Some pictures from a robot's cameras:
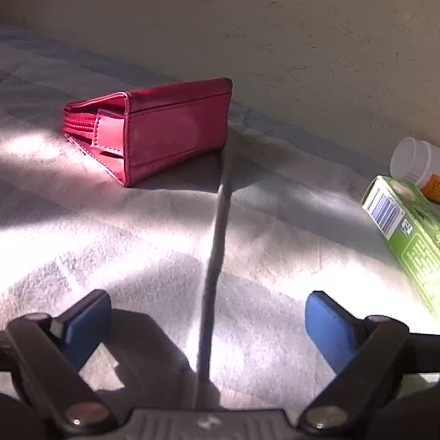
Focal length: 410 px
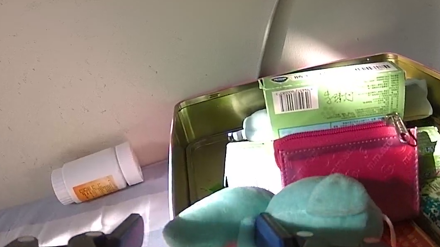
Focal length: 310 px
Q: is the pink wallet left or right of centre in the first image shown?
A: Left
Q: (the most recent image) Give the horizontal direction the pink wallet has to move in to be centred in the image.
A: Left
